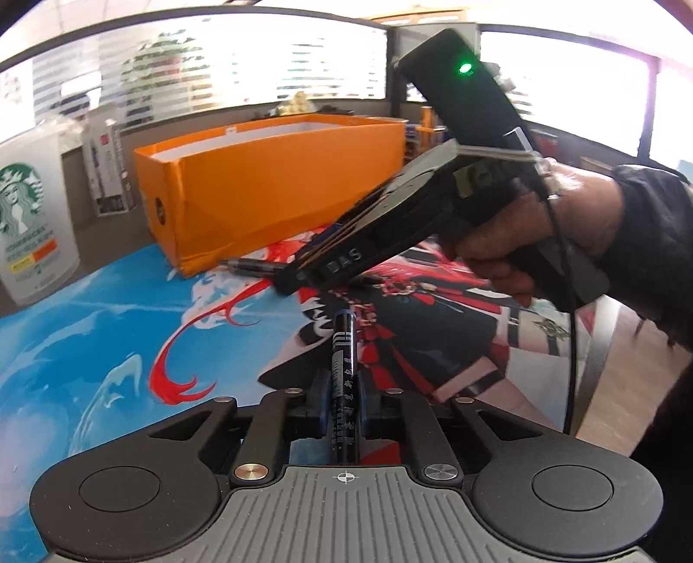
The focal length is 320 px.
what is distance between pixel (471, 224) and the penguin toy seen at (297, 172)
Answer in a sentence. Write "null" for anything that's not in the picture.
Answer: null
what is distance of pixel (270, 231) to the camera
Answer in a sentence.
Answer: It's 289 millimetres away.
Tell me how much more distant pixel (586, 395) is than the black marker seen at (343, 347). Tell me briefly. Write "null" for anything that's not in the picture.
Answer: 24 millimetres more distance.
